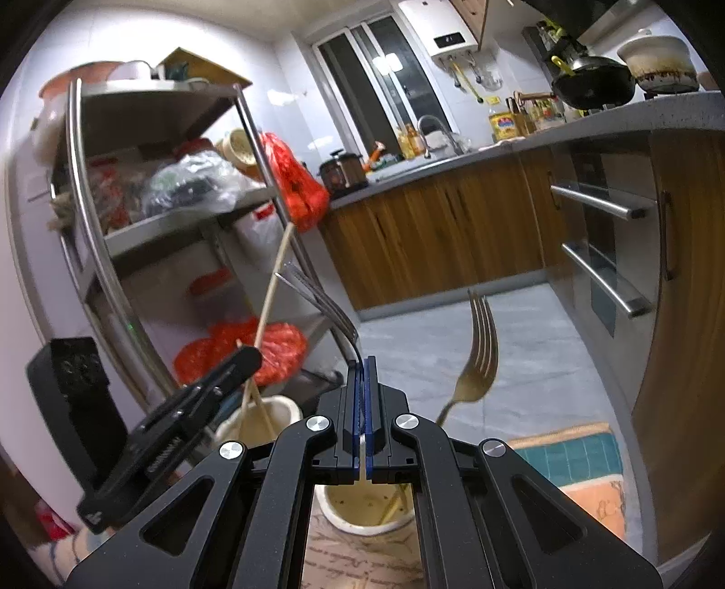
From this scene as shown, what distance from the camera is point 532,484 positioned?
0.049 m

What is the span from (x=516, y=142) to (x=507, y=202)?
0.333 meters

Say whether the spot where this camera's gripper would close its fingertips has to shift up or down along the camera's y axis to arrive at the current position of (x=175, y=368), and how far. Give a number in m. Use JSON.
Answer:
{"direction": "down", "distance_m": 0.149}

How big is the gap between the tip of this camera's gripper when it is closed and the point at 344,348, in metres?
0.811

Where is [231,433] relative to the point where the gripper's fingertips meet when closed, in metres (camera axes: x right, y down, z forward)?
(-0.108, 0.072, 0.060)

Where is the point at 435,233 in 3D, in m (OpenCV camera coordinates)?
(0.386, -0.354, 1.430)

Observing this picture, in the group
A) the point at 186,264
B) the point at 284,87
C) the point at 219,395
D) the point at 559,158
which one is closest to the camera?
the point at 219,395

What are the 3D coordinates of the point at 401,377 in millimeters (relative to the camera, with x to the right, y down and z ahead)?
(170, 346, 1199)

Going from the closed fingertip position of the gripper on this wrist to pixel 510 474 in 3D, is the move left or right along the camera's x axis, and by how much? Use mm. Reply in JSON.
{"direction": "right", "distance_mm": 37}

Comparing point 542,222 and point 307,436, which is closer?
point 307,436

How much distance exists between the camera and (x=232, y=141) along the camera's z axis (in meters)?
1.009

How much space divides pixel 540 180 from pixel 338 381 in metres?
1.129

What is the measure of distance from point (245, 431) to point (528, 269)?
155.7 centimetres

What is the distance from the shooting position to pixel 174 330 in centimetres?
72.6

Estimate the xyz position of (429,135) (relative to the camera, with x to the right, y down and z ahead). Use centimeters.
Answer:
(44.9, -110.8, 162.0)

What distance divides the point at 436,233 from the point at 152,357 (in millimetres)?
1377

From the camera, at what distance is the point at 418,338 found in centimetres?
142.4

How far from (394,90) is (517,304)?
173.8 centimetres

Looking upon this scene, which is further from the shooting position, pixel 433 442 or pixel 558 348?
pixel 558 348

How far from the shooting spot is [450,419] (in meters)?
0.869

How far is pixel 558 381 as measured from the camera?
773mm

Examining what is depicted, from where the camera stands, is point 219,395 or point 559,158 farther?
point 559,158

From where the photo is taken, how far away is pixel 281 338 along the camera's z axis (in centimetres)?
68.7

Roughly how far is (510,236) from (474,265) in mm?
260

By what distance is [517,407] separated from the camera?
779 millimetres

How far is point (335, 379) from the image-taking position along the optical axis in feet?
3.091

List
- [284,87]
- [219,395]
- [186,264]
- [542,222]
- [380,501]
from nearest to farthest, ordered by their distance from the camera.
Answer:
[219,395]
[380,501]
[186,264]
[542,222]
[284,87]
